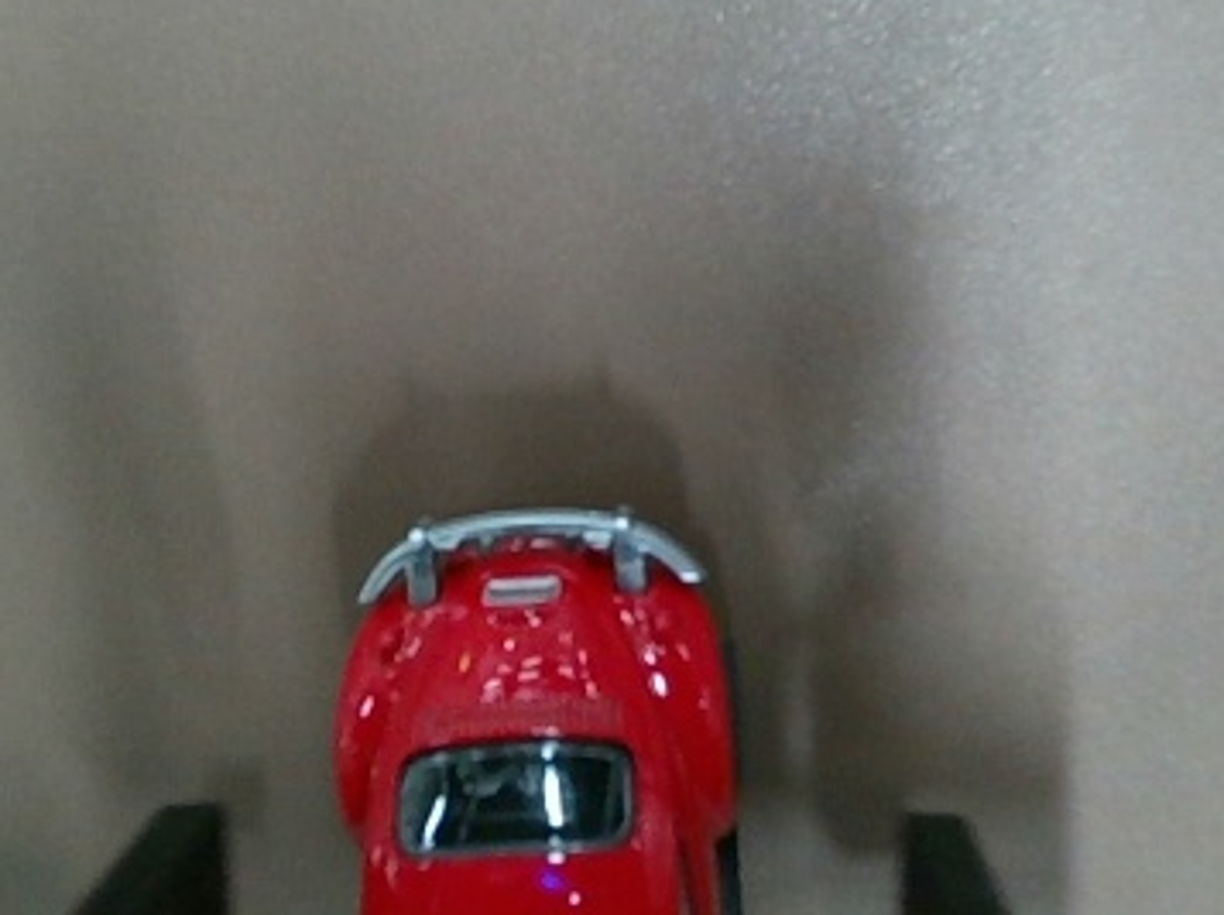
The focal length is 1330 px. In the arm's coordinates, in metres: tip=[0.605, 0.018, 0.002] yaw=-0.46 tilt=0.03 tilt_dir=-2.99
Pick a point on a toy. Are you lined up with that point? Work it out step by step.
Toy: pixel (536, 769)
Where the gripper would land: (576, 861)
Gap right in the image ≈ -0.001 m
Gap up in the image ≈ 0.025 m
Image right, in the arm's axes = (cos(yaw), sin(yaw)) = (cos(-0.46), sin(-0.46)) = (0.896, -0.444)
Image up, in the arm's axes = (-sin(yaw), cos(yaw)) = (0.444, 0.896)
Move = gap right * image right + gap up * image up = -0.001 * (0.896, -0.444) + 0.025 * (0.444, 0.896) = (0.010, 0.023) m
Target = tip + move = (0.605, 0.018) + (0.010, 0.023) = (0.615, 0.041) m
Distance to move = sqrt(0.010^2 + 0.023^2) = 0.025 m
Lined up (within 0.02 m)? 0.025 >= 0.02, so no
